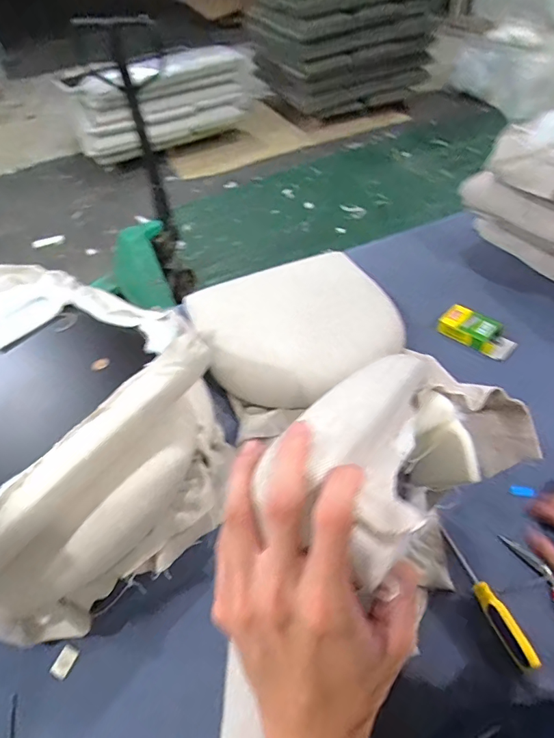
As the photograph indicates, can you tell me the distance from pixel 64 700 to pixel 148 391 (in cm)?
45.9

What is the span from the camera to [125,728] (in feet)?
2.131

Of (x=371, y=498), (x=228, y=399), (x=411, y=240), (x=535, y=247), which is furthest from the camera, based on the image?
(x=411, y=240)

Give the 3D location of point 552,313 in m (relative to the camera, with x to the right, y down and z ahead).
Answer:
(0.643, -0.128, 1.033)

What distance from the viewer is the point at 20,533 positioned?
0.523 metres

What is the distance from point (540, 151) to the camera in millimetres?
902

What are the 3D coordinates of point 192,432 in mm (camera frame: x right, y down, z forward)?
(-135, 101, 710)

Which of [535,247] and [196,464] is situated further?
[535,247]

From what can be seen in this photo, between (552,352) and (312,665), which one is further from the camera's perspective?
(552,352)

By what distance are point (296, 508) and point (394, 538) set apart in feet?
0.181

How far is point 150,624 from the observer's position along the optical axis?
2.307 feet

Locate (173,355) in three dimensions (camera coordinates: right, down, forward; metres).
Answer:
(-0.151, -0.019, 0.644)

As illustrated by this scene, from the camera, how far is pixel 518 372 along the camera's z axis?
3.132ft

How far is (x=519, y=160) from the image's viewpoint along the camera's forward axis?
937 millimetres

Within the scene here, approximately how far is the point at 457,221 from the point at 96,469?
4.140 ft

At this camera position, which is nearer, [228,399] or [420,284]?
[228,399]

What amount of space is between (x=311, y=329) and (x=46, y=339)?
0.498m

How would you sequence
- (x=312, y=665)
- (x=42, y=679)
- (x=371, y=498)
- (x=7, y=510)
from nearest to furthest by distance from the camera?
(x=312, y=665), (x=371, y=498), (x=7, y=510), (x=42, y=679)

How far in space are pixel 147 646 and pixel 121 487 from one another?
28.6 centimetres

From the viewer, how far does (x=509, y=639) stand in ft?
1.989

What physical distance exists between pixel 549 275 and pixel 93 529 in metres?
1.115

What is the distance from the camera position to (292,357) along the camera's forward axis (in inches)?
34.94

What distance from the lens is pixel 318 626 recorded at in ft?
0.657
